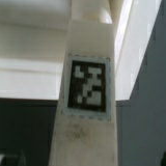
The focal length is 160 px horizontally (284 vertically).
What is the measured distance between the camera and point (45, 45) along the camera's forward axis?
14.5 cm

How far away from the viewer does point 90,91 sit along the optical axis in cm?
8.9

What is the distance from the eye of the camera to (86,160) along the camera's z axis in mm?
74

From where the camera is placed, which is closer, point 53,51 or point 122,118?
point 53,51

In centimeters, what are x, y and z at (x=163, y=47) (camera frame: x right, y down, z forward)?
(8.8, -2.2, 18.0)

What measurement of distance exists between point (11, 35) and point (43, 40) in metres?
0.03

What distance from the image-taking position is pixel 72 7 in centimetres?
13.4

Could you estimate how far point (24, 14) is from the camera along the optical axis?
14.5cm

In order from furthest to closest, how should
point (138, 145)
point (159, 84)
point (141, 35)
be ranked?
point (138, 145)
point (159, 84)
point (141, 35)

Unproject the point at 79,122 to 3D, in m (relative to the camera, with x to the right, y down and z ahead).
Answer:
(-0.002, 0.011, 0.081)

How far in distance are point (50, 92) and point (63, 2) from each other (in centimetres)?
4.9

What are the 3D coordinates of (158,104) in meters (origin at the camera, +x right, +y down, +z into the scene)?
(0.103, 0.016, 0.227)

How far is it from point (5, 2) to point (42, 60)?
0.137 feet

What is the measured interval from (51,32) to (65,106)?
7.8 centimetres

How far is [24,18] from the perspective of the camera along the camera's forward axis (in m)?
0.15

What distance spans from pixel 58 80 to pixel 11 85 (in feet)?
0.14

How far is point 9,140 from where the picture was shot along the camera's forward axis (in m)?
0.24

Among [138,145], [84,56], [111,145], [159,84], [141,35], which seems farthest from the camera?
[138,145]

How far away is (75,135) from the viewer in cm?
7.8

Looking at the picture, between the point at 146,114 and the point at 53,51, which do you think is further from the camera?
the point at 146,114

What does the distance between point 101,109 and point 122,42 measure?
0.06 metres

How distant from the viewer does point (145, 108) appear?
0.23 metres

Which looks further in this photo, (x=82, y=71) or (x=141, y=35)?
(x=141, y=35)
